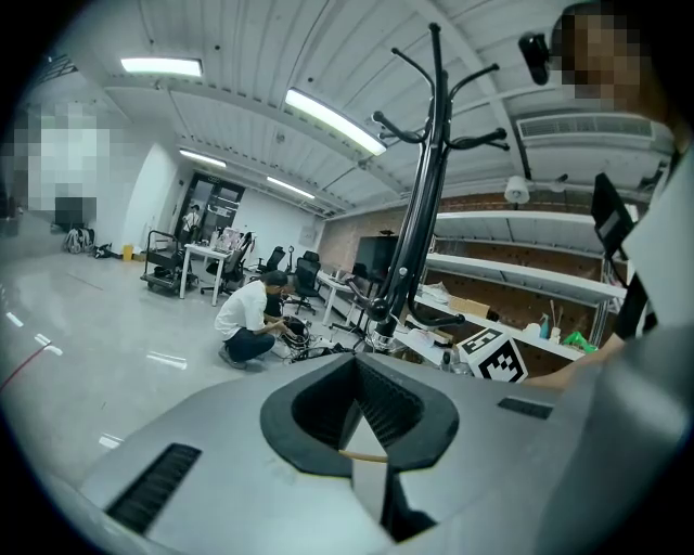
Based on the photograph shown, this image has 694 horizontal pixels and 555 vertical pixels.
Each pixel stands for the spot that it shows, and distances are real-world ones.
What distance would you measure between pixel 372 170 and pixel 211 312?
325.2 centimetres

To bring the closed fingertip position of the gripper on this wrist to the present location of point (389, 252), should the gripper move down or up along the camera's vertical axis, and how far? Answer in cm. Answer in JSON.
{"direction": "up", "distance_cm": 40.2}

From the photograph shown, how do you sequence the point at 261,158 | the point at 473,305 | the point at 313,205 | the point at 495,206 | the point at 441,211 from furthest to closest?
1. the point at 313,205
2. the point at 261,158
3. the point at 441,211
4. the point at 495,206
5. the point at 473,305

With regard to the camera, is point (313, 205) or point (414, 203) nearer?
point (414, 203)

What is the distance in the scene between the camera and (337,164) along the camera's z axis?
2752 mm

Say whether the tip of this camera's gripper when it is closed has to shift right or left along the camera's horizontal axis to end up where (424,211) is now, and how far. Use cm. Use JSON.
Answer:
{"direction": "right", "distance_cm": 11.4}

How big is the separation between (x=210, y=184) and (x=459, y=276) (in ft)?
21.732

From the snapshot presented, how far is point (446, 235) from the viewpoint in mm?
1932

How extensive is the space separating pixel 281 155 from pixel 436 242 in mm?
3396

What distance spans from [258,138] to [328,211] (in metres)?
2.945

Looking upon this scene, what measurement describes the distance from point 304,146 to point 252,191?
2912 millimetres

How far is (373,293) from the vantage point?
2702mm

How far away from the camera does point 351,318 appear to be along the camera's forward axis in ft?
10.245

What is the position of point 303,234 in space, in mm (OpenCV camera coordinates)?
(-1516, -1367, 5186)

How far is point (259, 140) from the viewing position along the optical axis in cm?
234.5

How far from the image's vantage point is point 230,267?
7.139 feet

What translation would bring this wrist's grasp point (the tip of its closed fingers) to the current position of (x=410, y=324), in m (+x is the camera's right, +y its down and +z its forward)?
(0.744, 0.545, 1.784)

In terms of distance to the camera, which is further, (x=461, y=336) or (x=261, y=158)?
(x=261, y=158)

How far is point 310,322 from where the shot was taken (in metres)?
2.548

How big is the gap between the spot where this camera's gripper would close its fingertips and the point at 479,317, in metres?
1.321

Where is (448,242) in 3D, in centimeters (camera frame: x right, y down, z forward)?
(131.4, -44.9, 195.4)

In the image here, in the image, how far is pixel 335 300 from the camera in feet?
12.191

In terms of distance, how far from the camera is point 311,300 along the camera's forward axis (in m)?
4.032

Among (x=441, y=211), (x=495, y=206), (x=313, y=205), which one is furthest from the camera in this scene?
(x=313, y=205)

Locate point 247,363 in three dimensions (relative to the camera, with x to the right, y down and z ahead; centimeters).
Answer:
(-95.6, 82.9, 129.1)

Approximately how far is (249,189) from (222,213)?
3.691 feet

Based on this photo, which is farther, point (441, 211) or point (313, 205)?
point (313, 205)
